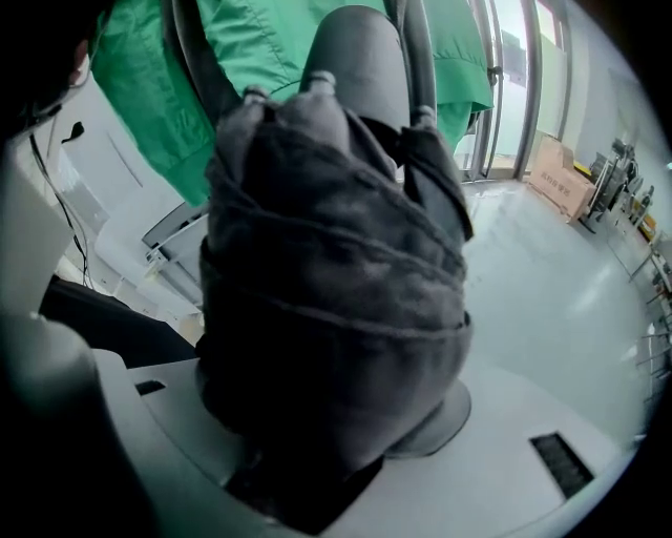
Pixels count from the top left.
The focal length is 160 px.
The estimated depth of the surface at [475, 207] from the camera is 990 mm.
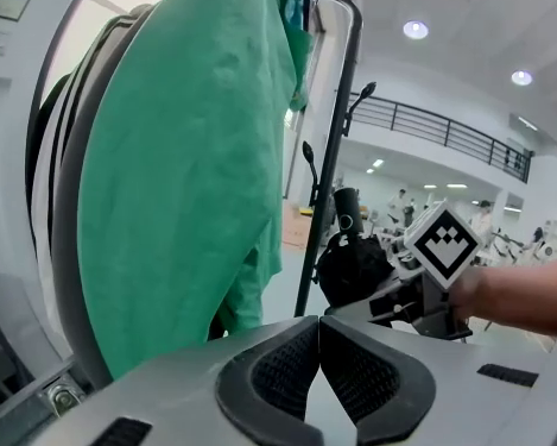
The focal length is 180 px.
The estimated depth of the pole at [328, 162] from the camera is 296 mm.
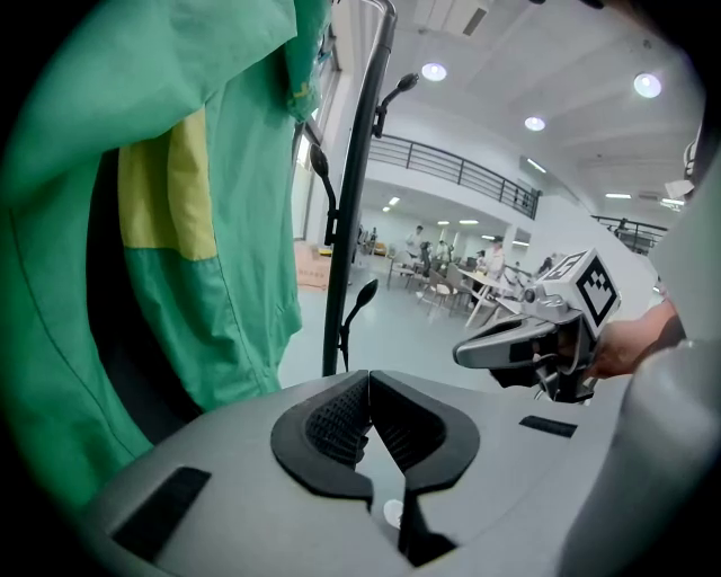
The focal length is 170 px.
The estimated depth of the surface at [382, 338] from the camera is 1838 mm.
